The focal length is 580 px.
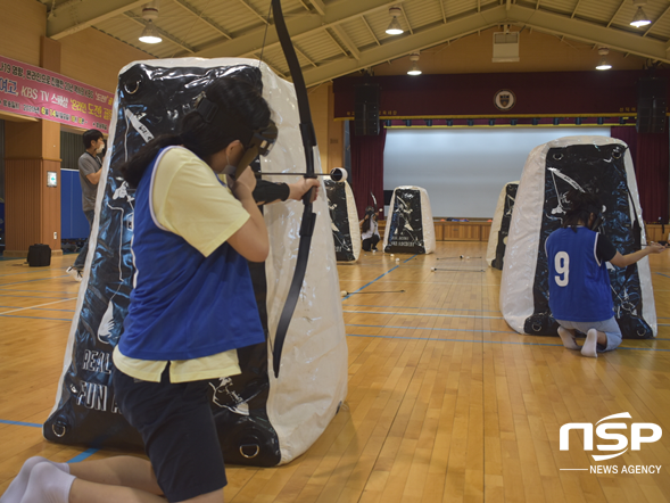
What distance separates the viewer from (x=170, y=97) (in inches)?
81.5

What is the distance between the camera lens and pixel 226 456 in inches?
77.4

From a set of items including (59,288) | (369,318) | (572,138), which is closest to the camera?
(572,138)

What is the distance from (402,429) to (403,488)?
50 centimetres

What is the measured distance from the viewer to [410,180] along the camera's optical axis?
17058mm

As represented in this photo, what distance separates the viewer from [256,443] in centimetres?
195

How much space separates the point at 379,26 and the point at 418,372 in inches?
471

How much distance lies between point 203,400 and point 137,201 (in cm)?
44

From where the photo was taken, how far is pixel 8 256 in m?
9.88

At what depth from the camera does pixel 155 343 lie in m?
1.18

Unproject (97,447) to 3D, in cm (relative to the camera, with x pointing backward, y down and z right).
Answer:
(-206, 70, -84)

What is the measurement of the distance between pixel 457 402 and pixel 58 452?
1643mm

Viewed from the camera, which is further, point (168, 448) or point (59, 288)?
point (59, 288)

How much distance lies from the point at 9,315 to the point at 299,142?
11.6 ft

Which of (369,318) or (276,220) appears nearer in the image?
(276,220)

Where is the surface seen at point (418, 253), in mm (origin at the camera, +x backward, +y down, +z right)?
(-11289, 33, 1615)

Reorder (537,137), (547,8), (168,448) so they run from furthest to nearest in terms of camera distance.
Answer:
1. (537,137)
2. (547,8)
3. (168,448)

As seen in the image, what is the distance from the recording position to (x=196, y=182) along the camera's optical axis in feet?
3.77

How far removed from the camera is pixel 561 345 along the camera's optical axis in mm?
3771

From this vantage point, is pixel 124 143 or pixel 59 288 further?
pixel 59 288

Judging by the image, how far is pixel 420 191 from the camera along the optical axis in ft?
35.7

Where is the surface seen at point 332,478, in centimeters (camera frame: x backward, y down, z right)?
(-187, 73, -1)

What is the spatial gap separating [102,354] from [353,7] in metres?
10.7
